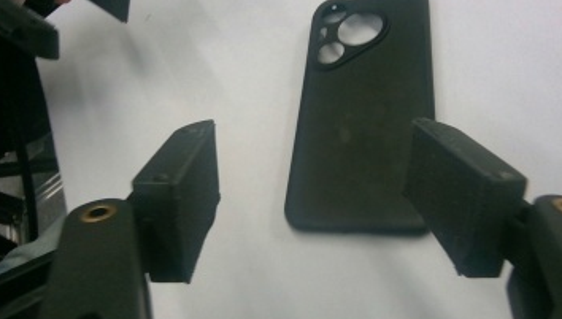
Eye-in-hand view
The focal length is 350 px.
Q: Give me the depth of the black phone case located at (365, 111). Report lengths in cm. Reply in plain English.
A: Along the camera's viewing axis, the black phone case located at (365, 111) is 19.2 centimetres out.
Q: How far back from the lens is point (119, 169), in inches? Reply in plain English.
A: The distance from the camera to point (119, 169) is 10.2 inches.
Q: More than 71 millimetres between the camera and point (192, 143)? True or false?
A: true
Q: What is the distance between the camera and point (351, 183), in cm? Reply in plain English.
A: The z-distance from the camera to point (351, 183) is 17.7 centimetres.
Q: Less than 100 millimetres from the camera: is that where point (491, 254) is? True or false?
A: true
